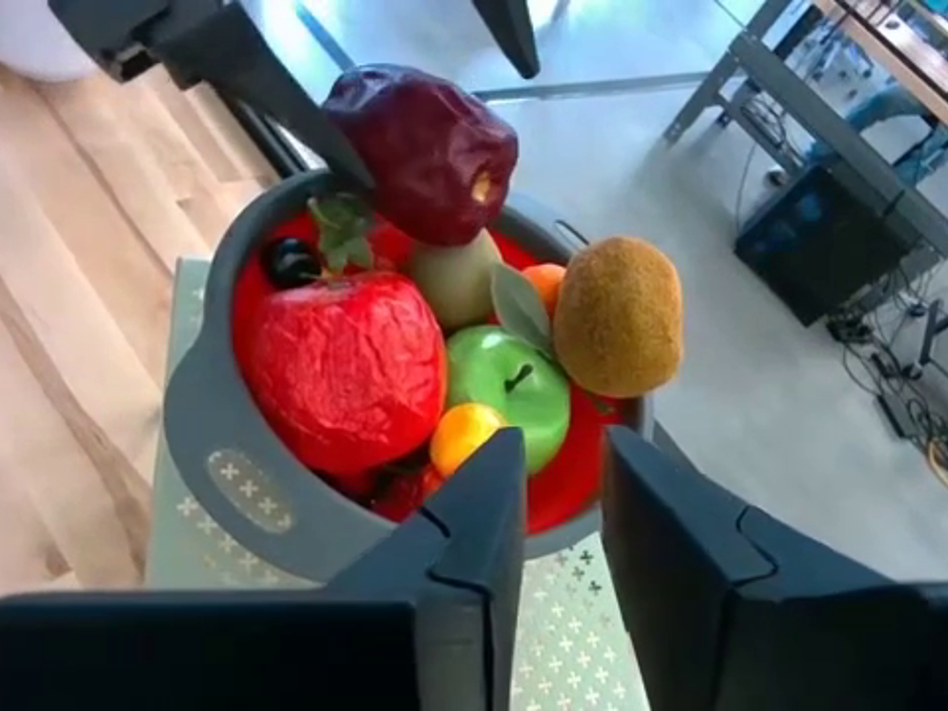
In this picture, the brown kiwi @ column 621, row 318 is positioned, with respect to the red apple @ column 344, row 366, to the right.
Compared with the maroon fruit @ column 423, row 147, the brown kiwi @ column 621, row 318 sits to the right in the photo.
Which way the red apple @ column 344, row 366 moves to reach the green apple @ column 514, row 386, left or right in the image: right.
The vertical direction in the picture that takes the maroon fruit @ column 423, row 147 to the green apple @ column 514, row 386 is down.
